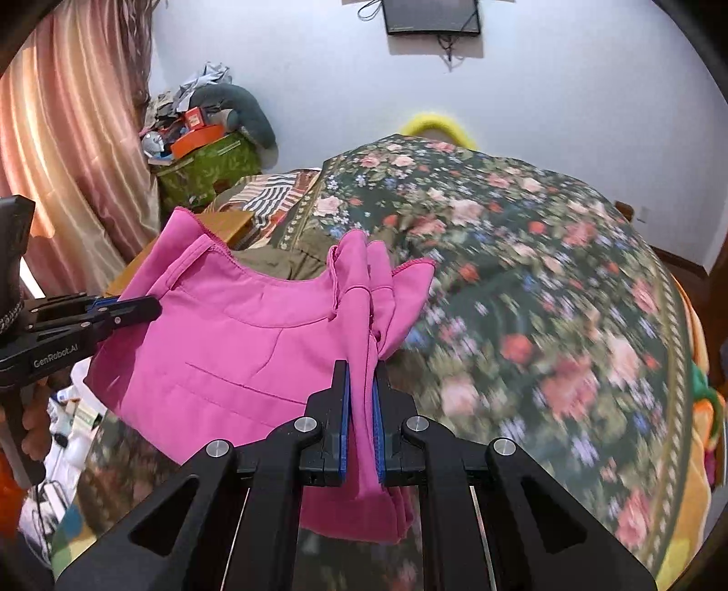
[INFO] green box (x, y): (204, 167)
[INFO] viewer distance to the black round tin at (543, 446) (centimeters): black round tin not found
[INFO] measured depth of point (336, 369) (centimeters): 11.4
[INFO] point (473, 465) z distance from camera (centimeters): 6.3
